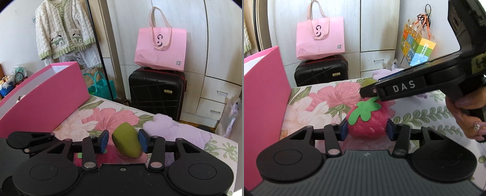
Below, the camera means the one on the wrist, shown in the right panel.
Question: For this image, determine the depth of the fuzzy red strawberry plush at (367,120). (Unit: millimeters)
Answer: ~128 mm

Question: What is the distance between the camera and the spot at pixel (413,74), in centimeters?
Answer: ~7.9 cm

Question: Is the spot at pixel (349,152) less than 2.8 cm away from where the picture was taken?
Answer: no

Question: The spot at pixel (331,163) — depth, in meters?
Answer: ~0.048 m

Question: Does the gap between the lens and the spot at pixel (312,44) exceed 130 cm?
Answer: no

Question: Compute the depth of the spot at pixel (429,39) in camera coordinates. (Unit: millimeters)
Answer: ~535 mm

